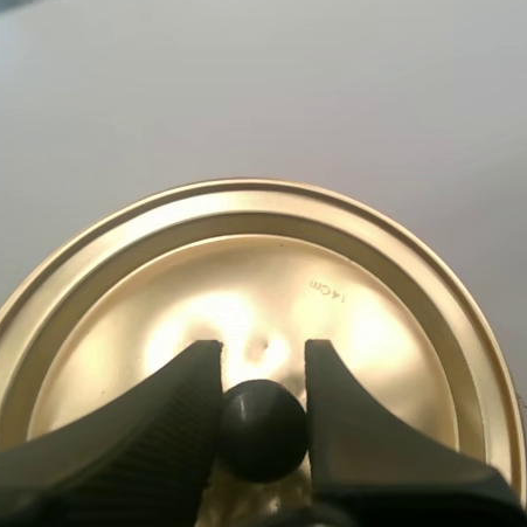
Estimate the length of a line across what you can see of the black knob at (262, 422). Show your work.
Actual span: about 2.4 cm
Opposite edges: (262, 380), (262, 482)
Span in pixels = 482 - 380 = 102 px
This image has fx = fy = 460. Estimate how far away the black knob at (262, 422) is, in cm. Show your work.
Depth = focal length * actual span / span in pixels = 460 * 2.4 / 102 = 10.8 cm
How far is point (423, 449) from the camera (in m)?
0.066
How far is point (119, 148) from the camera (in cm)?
37.8
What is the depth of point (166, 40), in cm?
35.6
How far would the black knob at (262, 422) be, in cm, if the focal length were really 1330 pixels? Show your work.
Depth = focal length * actual span / span in pixels = 1330 * 2.4 / 102 = 31.3 cm
